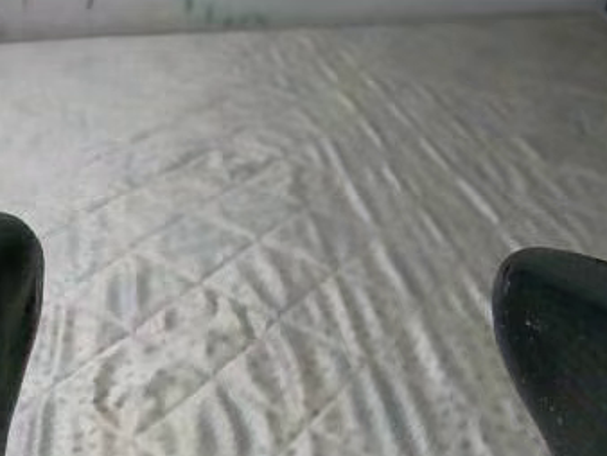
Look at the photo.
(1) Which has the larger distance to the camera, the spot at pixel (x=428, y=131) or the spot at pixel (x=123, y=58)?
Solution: the spot at pixel (x=123, y=58)
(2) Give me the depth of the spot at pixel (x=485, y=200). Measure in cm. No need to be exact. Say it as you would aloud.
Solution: ninety centimetres
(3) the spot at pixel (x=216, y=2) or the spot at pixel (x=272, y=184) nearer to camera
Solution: the spot at pixel (x=272, y=184)
